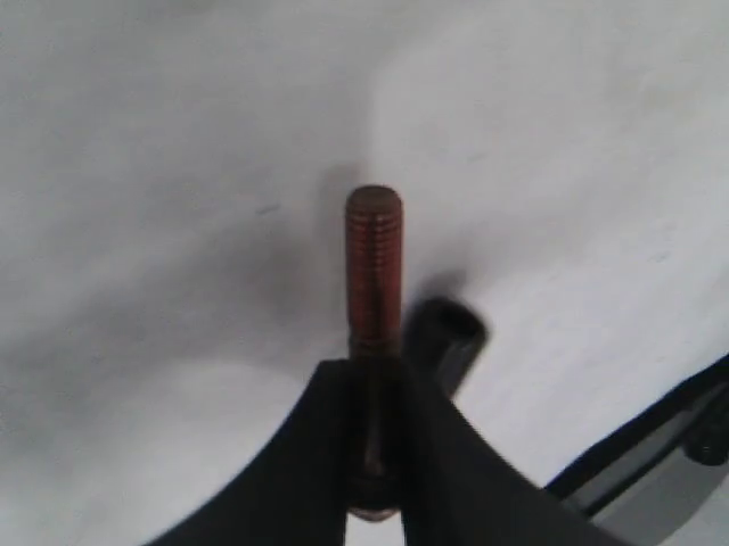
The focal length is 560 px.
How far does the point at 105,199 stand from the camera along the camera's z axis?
83 millimetres

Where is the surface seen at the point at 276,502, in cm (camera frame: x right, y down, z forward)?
(-1.1, 3.1, 6.8)

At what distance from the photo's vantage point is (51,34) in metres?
0.067

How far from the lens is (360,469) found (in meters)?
0.105

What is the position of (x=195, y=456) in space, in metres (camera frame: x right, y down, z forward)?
(-0.040, 0.049, 0.134)

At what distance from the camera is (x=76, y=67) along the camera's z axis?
0.071 m

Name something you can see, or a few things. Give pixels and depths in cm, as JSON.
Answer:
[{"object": "threaded coppery bolt", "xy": [375, 262], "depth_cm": 9.4}]

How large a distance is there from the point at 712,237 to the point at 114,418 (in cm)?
22.2

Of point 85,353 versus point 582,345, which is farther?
point 582,345

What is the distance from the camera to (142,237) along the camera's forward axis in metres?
0.090

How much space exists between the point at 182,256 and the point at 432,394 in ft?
0.162

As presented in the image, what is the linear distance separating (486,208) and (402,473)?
0.064 m

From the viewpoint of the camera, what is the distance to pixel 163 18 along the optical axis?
0.072 m

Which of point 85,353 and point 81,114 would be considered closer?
point 81,114

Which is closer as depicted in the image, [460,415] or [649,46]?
[460,415]

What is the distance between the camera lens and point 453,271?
14.4cm

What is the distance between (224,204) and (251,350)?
0.130 feet

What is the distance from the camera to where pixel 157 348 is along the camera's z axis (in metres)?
0.107
